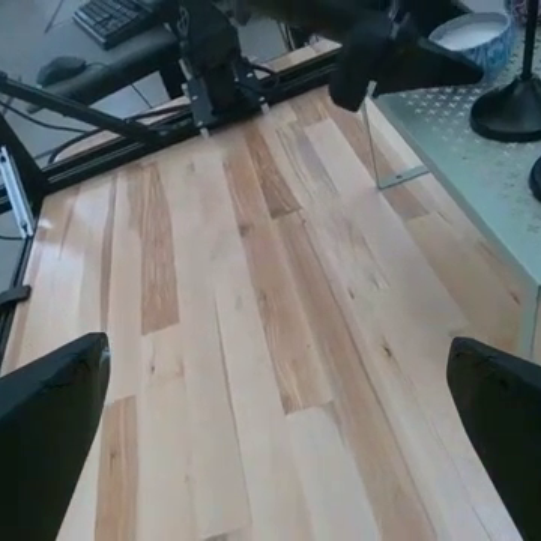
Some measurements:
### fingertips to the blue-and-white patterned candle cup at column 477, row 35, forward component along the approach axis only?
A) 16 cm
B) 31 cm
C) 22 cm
B

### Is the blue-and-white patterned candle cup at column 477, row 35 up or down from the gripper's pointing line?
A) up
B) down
A

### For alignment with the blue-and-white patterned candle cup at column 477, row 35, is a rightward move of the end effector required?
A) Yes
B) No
A

